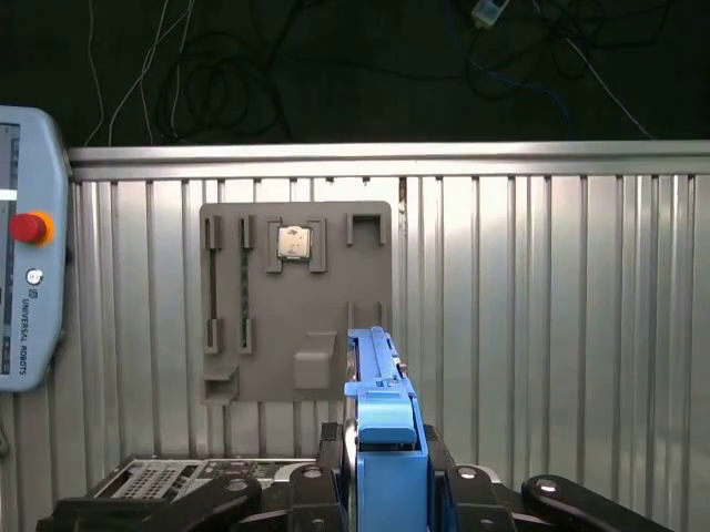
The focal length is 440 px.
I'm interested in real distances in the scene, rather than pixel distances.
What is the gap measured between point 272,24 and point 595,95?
38.80 inches

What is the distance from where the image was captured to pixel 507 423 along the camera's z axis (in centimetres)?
49.1

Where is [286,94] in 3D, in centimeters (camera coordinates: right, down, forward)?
(-20.3, -52.4, 129.2)

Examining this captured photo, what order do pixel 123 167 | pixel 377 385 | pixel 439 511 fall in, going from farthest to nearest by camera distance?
pixel 123 167 → pixel 377 385 → pixel 439 511

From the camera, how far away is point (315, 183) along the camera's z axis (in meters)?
0.48

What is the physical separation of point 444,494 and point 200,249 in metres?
0.42

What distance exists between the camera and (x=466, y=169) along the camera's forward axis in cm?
47.8

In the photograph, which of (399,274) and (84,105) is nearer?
(399,274)

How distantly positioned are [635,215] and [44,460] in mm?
720

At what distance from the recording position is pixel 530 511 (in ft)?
0.35

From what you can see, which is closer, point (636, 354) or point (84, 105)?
point (636, 354)

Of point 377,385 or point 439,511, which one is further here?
point 377,385

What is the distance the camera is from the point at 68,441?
49.3 centimetres

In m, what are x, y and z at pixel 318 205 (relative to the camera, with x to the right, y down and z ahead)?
(-0.039, -0.071, 0.471)

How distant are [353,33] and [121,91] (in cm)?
71.4

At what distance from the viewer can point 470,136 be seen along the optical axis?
1.30 m

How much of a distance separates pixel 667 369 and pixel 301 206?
0.45 metres

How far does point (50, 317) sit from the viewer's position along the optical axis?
1.477 feet

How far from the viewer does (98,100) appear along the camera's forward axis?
4.285ft

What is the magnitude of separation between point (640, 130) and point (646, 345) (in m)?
1.10

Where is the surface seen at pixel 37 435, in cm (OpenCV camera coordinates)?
(-36.1, 18.6, 49.3)

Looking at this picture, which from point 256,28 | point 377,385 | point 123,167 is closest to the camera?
point 377,385

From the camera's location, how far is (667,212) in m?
0.48
